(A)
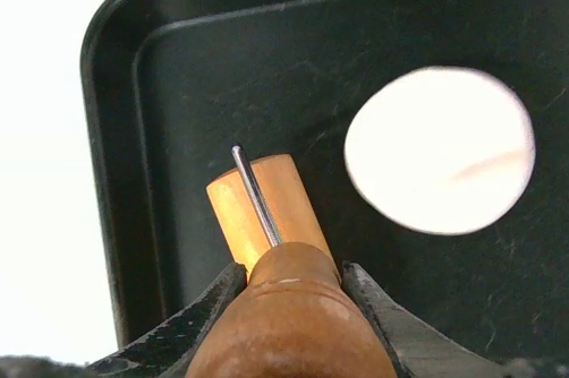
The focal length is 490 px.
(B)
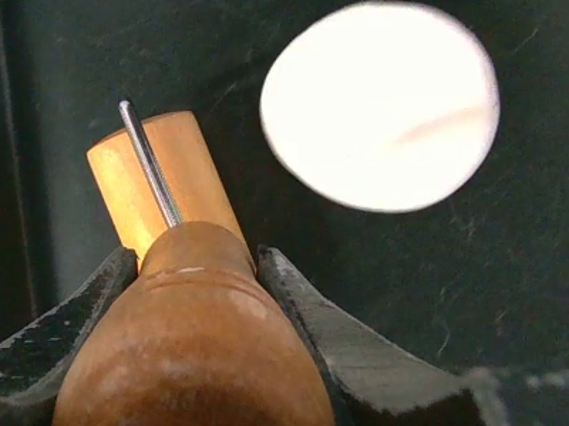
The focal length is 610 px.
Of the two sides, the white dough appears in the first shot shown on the right.
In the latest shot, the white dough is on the right.
